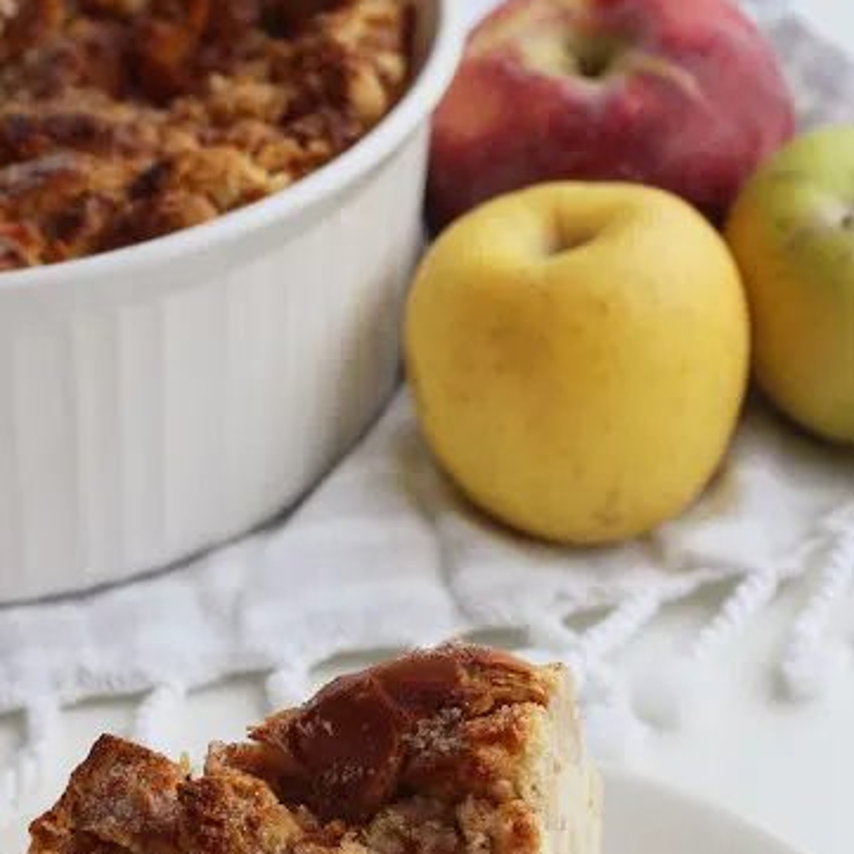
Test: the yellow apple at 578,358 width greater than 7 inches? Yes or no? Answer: No
